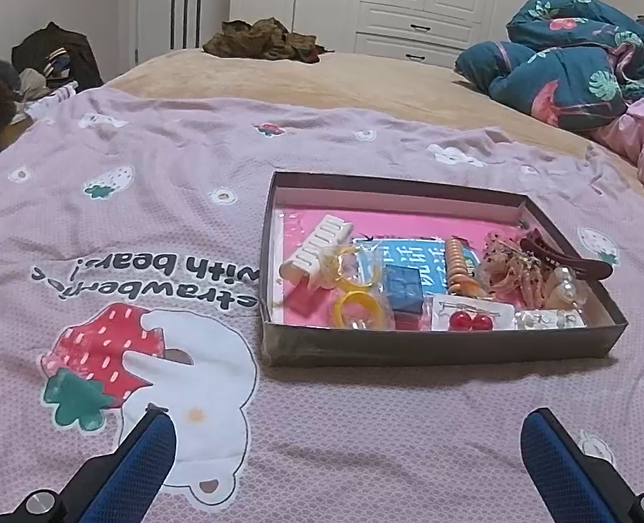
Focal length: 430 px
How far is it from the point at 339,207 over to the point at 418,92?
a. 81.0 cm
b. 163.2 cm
a
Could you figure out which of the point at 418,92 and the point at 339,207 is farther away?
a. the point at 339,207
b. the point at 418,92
b
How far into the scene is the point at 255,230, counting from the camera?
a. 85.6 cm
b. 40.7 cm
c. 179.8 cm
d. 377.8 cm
b
